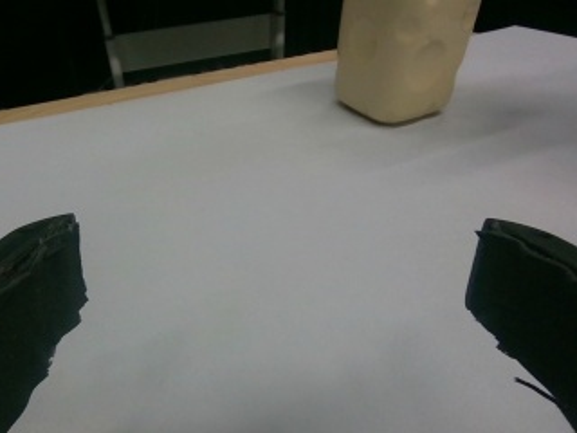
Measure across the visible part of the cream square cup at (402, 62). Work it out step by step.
Actual span: about 9.6 cm
Endpoints: (338, 62), (460, 62)
Span in the image = 460 - 338 = 122 px
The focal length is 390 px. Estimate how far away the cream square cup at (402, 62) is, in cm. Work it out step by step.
Depth = focal length * actual span / span in the image = 390 * 9.6 / 122 = 30.7 cm
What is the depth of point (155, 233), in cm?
23.2
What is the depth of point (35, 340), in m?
0.072
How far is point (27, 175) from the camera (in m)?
0.289
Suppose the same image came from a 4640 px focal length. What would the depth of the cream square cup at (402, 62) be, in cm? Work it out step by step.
Depth = focal length * actual span / span in the image = 4640 * 9.6 / 122 = 365.1 cm
